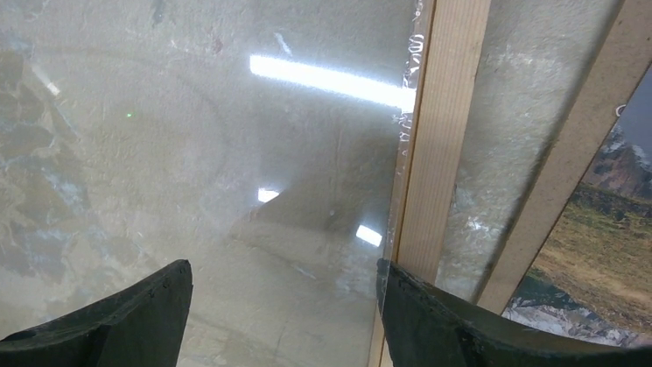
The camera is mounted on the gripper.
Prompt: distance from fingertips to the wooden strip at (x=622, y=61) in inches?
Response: 5

